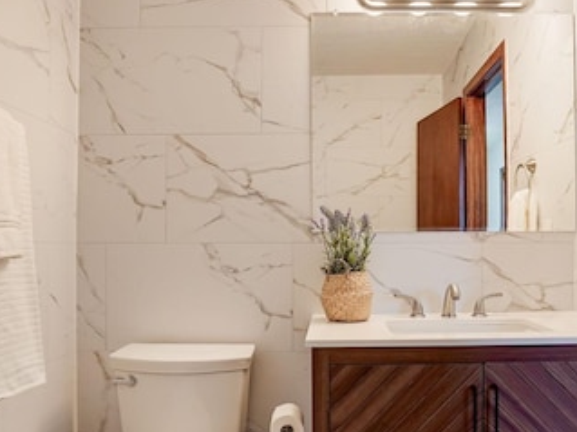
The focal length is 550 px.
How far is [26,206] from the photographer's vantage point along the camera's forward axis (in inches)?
54.7

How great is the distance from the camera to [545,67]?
1.92m

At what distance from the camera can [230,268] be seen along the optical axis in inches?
76.6

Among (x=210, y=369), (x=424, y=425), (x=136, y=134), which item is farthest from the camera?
(x=136, y=134)

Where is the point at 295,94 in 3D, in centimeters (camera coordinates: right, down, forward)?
(3, -42, 197)

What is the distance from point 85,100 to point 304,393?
50.9 inches

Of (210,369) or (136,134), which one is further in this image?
(136,134)

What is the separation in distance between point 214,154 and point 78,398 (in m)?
0.99

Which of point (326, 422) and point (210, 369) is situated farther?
point (210, 369)

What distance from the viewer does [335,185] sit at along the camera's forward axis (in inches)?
76.0

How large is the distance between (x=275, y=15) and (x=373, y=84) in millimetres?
424

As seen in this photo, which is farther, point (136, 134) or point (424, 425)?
point (136, 134)

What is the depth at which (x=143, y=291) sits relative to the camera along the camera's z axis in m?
1.96

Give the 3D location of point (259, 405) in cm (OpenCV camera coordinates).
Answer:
(-10, 67, 191)

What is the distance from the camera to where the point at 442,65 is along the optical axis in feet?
6.31

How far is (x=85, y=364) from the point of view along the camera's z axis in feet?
6.45

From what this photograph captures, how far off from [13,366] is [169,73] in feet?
3.71

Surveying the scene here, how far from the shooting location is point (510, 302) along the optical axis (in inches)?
74.6

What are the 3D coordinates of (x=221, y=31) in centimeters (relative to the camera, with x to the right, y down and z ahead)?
(-23, -65, 199)

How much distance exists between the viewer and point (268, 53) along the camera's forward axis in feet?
6.50

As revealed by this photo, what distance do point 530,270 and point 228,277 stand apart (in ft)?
3.53

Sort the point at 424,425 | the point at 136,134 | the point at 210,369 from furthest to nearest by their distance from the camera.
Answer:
the point at 136,134 → the point at 210,369 → the point at 424,425

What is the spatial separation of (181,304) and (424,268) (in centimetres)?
87
